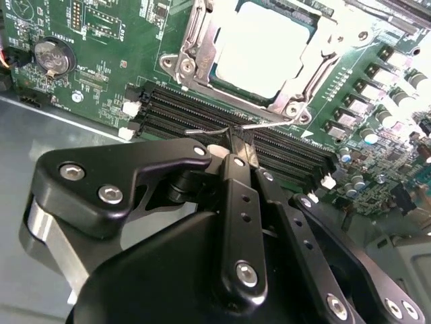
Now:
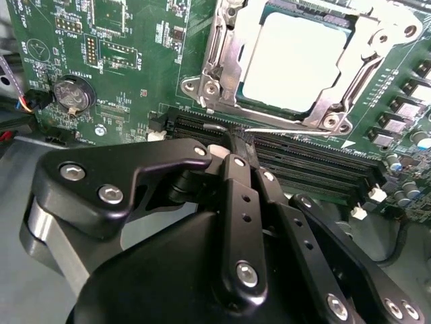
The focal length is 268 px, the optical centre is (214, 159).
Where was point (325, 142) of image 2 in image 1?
[287, 130]
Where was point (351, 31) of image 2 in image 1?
[314, 28]
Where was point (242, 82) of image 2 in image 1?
[216, 63]
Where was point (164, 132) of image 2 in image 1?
[139, 103]
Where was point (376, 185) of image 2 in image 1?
[328, 174]
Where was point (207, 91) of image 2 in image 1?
[183, 68]
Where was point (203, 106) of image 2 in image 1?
[179, 83]
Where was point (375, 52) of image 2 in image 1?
[334, 52]
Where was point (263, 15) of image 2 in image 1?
[239, 3]
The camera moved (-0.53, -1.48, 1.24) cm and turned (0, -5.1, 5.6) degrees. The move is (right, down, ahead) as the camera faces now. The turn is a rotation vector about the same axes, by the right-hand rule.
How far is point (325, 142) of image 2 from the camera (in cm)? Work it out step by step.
Match in image 1: (287, 130)
Lens distortion: small
Without the rotation = (287, 130) rotated by (0, 5.1, -5.6) degrees = (310, 121)
Shift in y = 121 - 142 = -21 px
Pixels from centre = 121 - 159 = -38 px
Depth = (focal length × move down - pixels from centre × move ahead) / shift = (268 × (-1.48) - (-38) × 1.24) / (-21) = (-396.64 - (-47.12)) / (-21) = -349.52 / (-21) = 16.6 cm
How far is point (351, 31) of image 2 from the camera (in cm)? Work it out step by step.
Match in image 1: (314, 28)
Lens distortion: small
Without the rotation = (314, 28) rotated by (0, 5.1, -5.6) degrees = (328, 13)
Shift in x = 328 - 351 = -23 px
Pixels from centre = 328 - 214 = 114 px
Depth = (focal length × move right - pixels from centre × move ahead) / shift = (268 × (-0.53) - 114 × 1.24) / (-23) = (-142.04 - 141.36) / (-23) = -283.4 / (-23) = 12.3 cm
